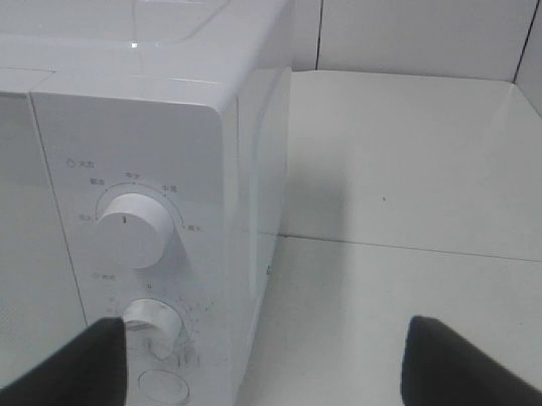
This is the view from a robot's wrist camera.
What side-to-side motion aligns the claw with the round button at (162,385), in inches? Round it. 3 in to the left
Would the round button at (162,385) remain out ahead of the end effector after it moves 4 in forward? Yes
